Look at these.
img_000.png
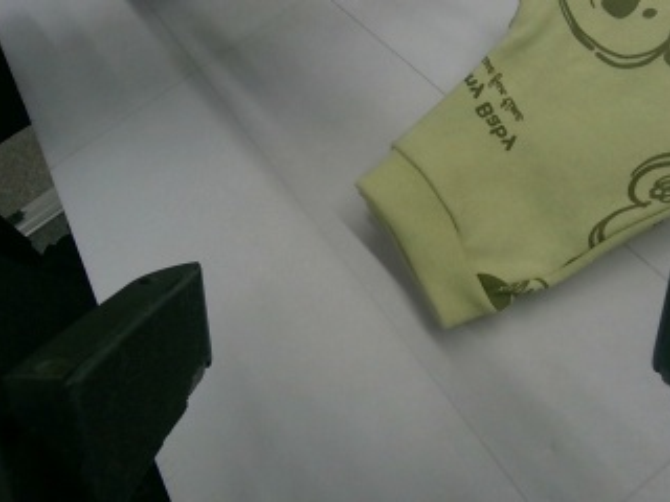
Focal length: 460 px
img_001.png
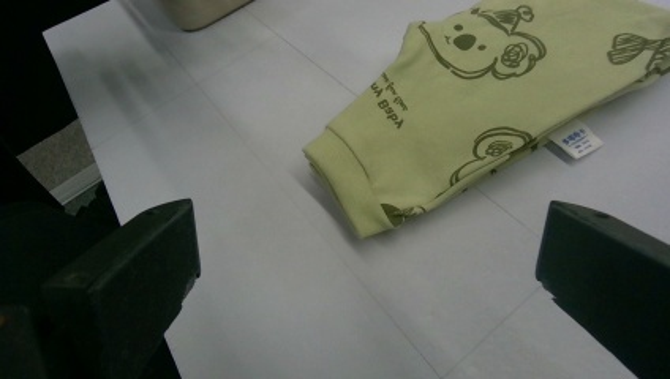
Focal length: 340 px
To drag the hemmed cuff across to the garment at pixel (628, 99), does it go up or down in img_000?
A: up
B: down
A
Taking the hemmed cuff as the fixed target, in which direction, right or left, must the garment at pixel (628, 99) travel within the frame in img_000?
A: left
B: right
A
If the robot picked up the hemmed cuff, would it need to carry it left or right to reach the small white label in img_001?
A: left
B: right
B
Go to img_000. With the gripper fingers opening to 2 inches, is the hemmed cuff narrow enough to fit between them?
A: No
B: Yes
B
